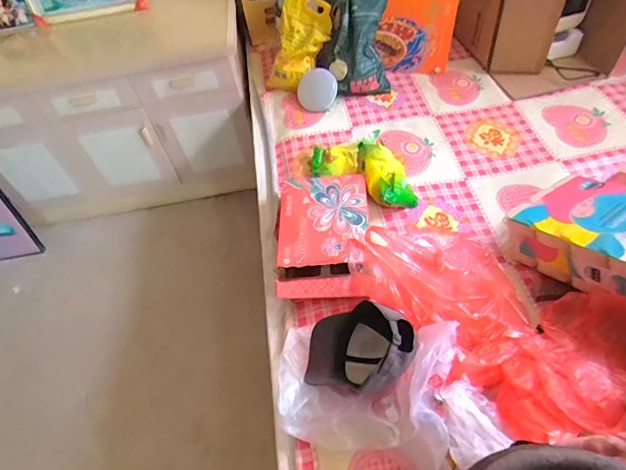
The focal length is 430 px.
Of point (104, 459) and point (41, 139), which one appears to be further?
point (41, 139)

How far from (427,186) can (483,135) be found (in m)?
0.304

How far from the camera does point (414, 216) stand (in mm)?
1209

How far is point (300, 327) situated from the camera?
1020mm

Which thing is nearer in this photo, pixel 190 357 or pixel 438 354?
pixel 438 354

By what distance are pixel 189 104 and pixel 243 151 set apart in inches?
11.77

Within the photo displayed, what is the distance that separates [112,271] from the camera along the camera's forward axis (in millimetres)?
1869

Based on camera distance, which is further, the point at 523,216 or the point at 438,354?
the point at 523,216

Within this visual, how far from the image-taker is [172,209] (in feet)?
6.597

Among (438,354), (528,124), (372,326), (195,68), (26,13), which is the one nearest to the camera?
(438,354)

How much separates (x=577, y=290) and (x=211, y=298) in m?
1.351

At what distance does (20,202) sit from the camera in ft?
6.239

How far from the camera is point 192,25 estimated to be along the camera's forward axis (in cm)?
178.0

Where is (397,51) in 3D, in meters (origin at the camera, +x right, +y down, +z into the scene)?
(0.323, -0.697, 1.607)

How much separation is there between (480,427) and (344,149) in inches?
34.66

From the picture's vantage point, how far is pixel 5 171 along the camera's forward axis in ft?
5.898

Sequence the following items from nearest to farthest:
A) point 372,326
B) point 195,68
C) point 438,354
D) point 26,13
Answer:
point 438,354 < point 372,326 < point 195,68 < point 26,13

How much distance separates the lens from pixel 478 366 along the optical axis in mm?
786

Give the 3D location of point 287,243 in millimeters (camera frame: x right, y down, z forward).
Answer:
(-66, 21, 1113)

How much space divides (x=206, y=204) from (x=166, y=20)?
0.790 metres

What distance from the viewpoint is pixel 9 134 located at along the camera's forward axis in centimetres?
167.9

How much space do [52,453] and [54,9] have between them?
5.571 ft

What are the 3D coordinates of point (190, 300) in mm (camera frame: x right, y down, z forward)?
(-517, 278, 1812)
